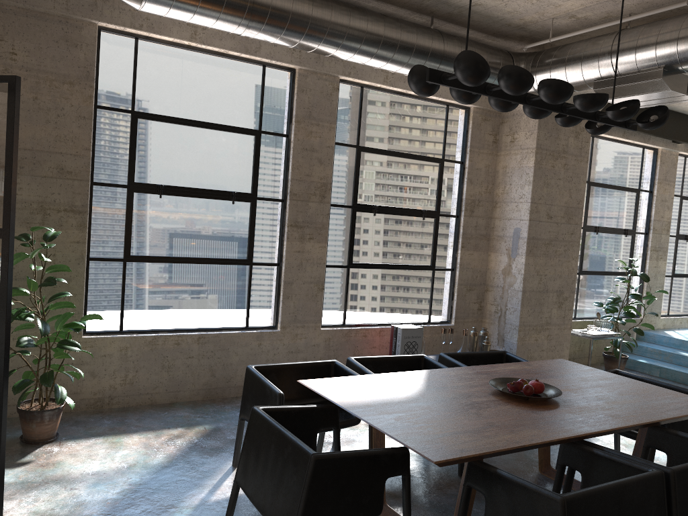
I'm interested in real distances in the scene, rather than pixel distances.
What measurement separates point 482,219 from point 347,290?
196cm

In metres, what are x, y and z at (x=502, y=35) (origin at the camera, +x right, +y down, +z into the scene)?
(1.65, -2.33, 6.22)

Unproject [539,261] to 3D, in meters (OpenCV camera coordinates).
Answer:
(2.24, 0.03, 6.81)

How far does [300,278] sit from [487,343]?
2238mm

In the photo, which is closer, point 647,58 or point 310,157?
point 647,58

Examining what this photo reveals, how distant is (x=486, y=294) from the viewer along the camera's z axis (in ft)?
23.5

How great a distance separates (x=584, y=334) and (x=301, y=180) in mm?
4092

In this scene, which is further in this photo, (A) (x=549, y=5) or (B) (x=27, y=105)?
(A) (x=549, y=5)

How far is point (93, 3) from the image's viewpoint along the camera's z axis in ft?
15.3

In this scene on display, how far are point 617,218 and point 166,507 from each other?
732 centimetres

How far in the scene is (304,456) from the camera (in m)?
2.58

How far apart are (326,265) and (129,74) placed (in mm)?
2543

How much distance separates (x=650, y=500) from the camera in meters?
2.58

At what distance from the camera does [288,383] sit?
161 inches

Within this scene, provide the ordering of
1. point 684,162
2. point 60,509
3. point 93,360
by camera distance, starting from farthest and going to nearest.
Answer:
1. point 684,162
2. point 93,360
3. point 60,509

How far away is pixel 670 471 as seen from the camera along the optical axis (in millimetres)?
2680

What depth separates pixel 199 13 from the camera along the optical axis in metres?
4.52

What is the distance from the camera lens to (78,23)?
467cm

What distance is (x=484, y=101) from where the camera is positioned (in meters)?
6.83

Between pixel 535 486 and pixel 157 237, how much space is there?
3849mm

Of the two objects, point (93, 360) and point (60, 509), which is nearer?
point (60, 509)

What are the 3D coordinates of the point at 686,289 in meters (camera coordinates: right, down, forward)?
(5.52, 0.51, 9.59)

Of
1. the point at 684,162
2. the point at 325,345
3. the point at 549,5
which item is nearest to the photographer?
the point at 549,5
